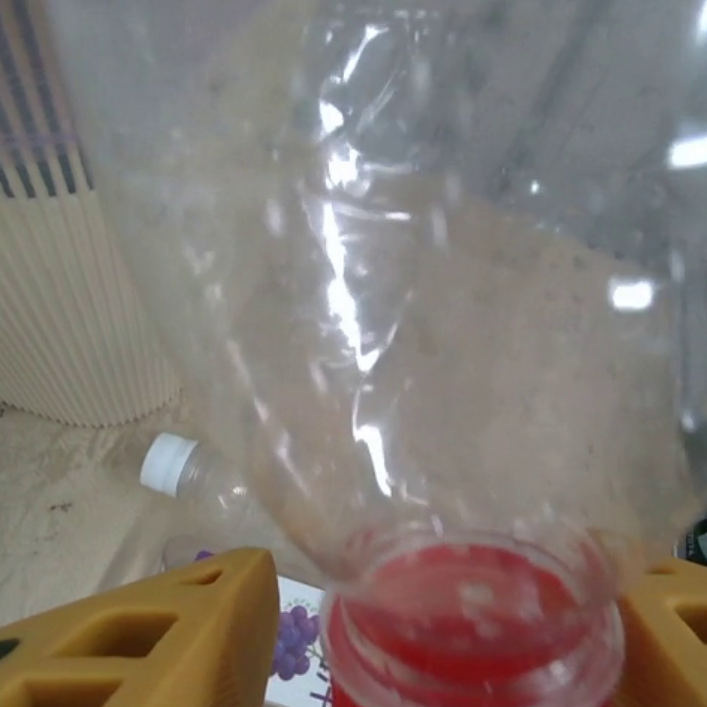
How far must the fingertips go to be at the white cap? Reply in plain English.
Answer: 24.5 centimeters away.
